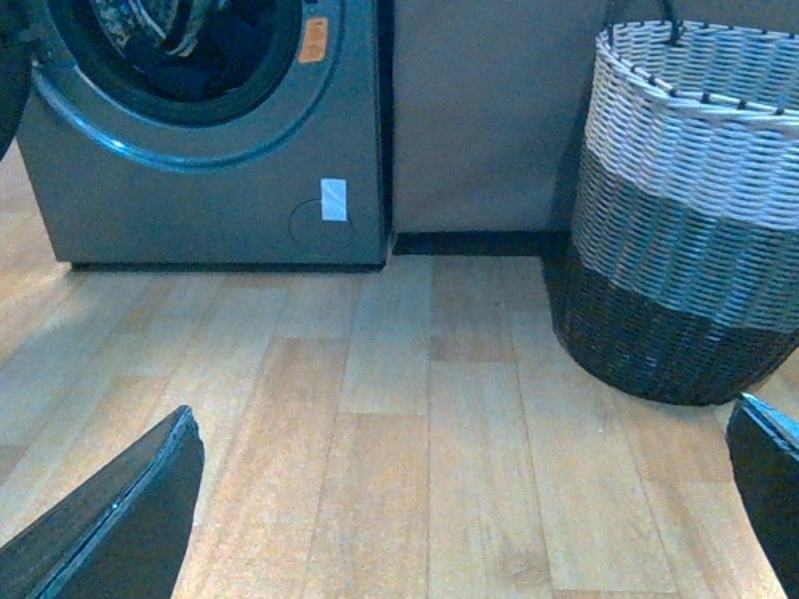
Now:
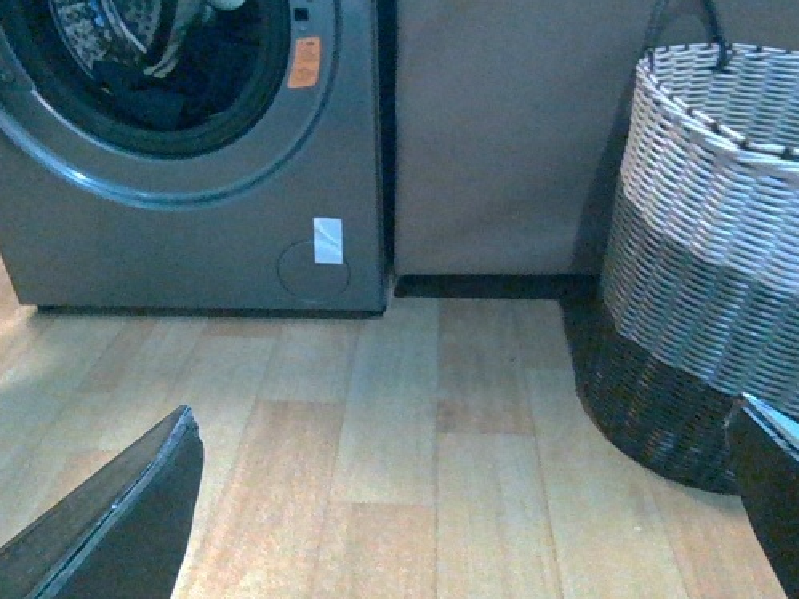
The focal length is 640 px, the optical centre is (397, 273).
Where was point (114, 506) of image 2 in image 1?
on the gripper
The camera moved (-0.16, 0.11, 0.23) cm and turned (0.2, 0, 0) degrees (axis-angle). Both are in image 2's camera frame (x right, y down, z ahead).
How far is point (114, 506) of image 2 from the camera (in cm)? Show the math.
In image 1: it moves with the camera, so can't triangulate
Depth ≈ 7.7 cm
